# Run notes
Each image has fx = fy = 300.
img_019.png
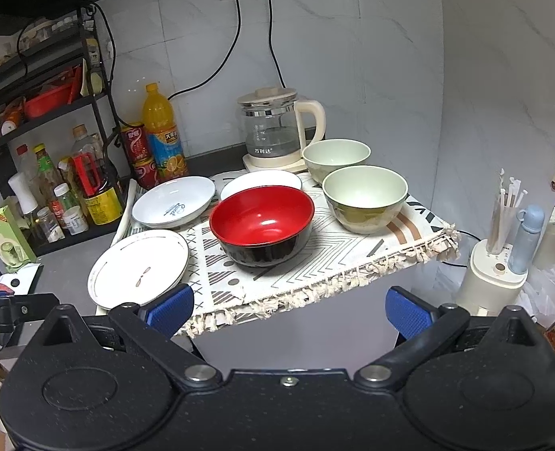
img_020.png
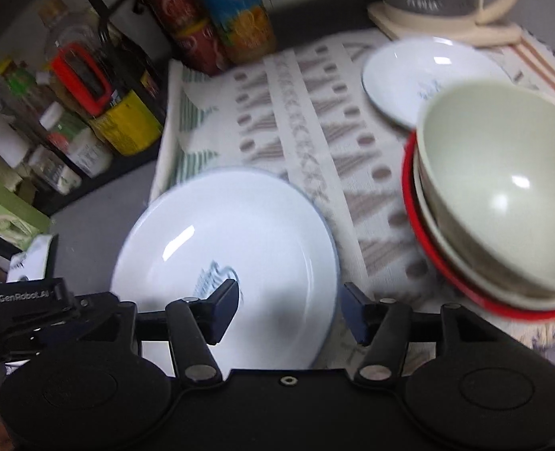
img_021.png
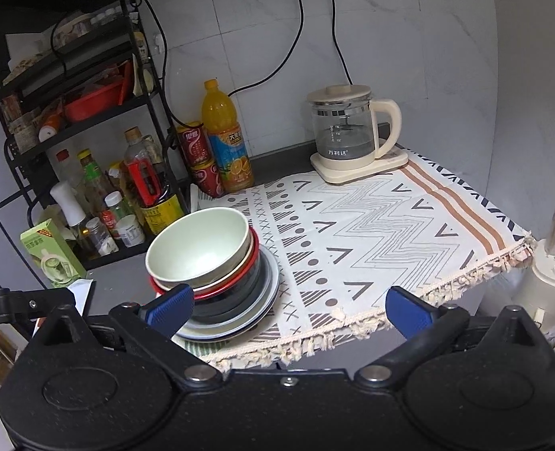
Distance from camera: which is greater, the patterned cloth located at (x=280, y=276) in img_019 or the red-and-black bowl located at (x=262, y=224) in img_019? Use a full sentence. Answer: Given the patterned cloth located at (x=280, y=276) in img_019 and the red-and-black bowl located at (x=262, y=224) in img_019, the farther one from the lens is the red-and-black bowl.
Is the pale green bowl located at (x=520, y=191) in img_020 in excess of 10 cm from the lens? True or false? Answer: true
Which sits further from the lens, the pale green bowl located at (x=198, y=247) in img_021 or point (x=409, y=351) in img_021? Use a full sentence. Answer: Of the two, point (x=409, y=351) in img_021 and the pale green bowl located at (x=198, y=247) in img_021, the farther is the pale green bowl located at (x=198, y=247) in img_021.
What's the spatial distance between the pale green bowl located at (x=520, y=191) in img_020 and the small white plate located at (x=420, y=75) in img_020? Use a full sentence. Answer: The Euclidean distance from the pale green bowl located at (x=520, y=191) in img_020 to the small white plate located at (x=420, y=75) in img_020 measures 19.0 cm.
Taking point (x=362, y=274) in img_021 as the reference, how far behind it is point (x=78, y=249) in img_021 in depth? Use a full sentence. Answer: Point (x=78, y=249) in img_021 is farther from the camera than point (x=362, y=274) in img_021 by 18.6 cm.
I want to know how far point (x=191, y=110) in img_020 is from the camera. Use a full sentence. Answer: In camera coordinates, point (x=191, y=110) in img_020 has a depth of 37.0 cm.
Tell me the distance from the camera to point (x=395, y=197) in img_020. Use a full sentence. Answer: The distance between the camera and point (x=395, y=197) in img_020 comes out to 24.5 cm.
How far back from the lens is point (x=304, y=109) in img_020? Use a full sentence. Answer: Point (x=304, y=109) in img_020 appears at a camera distance of 32.5 cm.
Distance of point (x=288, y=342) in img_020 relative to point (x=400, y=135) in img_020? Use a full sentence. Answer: The distance of point (x=400, y=135) in img_020 from point (x=288, y=342) in img_020 is about 21.8 cm.
